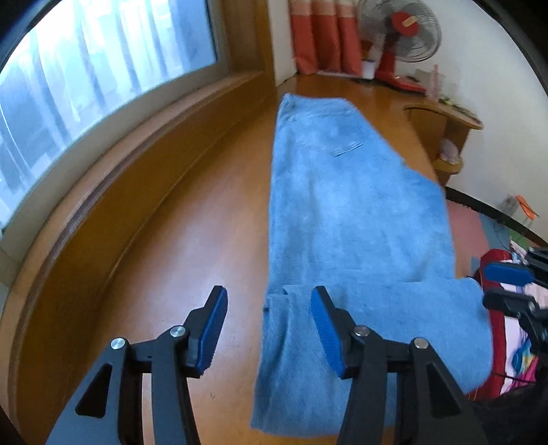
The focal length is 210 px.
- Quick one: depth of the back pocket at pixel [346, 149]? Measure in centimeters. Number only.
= 28.1
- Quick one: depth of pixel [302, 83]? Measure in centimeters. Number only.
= 59.6
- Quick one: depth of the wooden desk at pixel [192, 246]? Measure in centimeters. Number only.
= 22.9
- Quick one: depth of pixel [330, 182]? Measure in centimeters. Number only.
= 24.6
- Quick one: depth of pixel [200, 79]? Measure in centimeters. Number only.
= 37.2
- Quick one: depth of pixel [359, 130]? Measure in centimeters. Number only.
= 30.1
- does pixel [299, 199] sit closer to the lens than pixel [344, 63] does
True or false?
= True.
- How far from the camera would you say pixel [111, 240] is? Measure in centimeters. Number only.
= 20.5
